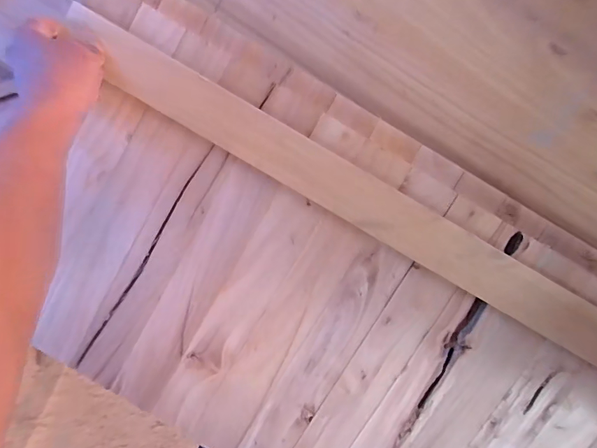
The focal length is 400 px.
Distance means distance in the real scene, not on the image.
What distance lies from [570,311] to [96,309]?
1.802ft

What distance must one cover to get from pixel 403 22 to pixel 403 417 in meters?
0.477

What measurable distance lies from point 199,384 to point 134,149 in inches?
11.55

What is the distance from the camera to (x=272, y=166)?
1.434 feet

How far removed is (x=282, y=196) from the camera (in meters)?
0.456

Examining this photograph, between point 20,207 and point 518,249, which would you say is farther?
point 518,249

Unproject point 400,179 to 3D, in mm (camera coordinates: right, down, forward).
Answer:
(115, -49, 432)

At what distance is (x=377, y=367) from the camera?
1.546 feet

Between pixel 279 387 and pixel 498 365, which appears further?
pixel 279 387

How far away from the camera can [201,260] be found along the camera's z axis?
1.578 ft

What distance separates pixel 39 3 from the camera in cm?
51.0

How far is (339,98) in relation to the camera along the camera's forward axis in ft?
1.500

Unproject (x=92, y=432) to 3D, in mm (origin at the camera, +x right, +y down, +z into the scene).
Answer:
(-658, 671, 1354)

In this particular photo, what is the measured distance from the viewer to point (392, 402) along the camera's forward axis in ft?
1.562

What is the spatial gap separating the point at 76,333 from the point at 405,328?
400 millimetres

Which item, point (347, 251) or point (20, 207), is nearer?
point (20, 207)

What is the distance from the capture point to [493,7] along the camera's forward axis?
1.415ft

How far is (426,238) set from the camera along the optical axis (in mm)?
427

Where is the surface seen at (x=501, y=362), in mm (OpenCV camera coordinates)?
(235, 159, 447)

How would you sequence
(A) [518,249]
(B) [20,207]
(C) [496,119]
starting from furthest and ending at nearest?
(C) [496,119], (A) [518,249], (B) [20,207]

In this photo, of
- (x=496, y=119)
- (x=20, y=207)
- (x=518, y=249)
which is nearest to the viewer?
(x=20, y=207)

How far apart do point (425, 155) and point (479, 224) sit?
9.9cm

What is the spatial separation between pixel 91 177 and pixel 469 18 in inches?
18.88
